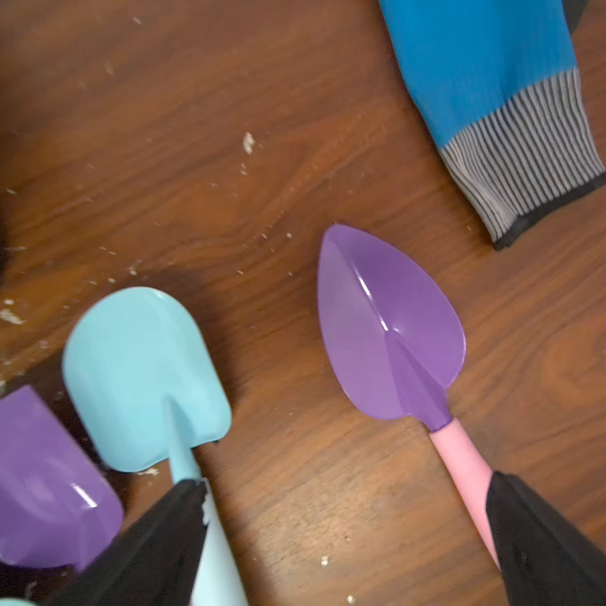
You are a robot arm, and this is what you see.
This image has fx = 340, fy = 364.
**The separate purple shovel @ (6, 465) sideways from the fingers: how far? Report lengths in m. A rough figure will do.**
left by 0.18

**Depth reading at the separate purple shovel @ (6, 465)? Report lengths in m. A rough figure will do. Leave out the unit.**
0.18

